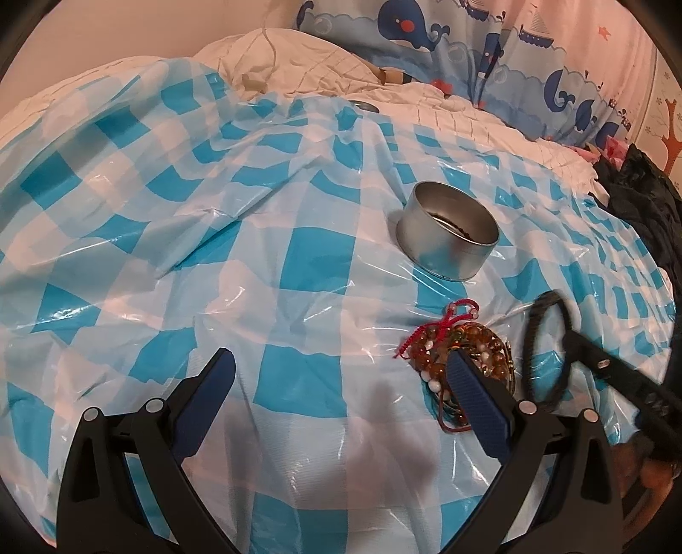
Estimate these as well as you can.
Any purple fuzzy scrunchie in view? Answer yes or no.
No
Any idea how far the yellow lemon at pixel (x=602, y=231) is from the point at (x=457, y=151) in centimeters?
I can't tell, because I don't see any yellow lemon.
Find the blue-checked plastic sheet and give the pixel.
(x=299, y=239)
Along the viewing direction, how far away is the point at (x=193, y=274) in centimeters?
I'd say 18.7 centimeters.
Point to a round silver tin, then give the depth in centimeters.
(x=443, y=252), 21.1 centimeters
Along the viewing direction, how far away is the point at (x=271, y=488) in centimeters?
Around 9.9 centimeters.
